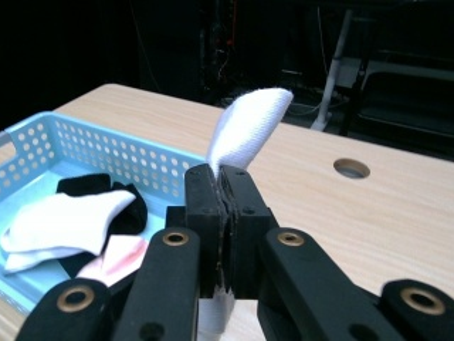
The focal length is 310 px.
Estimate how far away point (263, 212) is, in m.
0.077
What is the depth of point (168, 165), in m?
0.364
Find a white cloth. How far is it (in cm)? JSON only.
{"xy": [56, 229], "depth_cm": 32.0}
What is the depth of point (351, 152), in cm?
48.2
